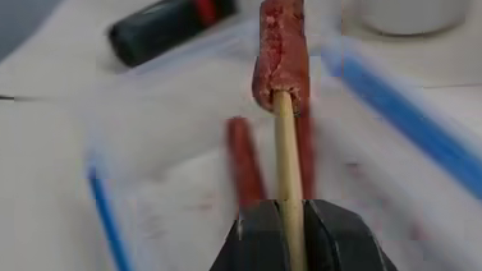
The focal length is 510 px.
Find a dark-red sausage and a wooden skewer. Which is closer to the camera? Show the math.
Dark-red sausage: at (279, 46), depth ≈ 15.0 cm
Wooden skewer: at (289, 160), depth ≈ 10.5 cm
Comparison: 10.5 < 15.0
Closer to the camera: wooden skewer
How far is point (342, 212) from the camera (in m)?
0.083
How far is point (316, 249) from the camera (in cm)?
7.8
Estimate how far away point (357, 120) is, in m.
0.299
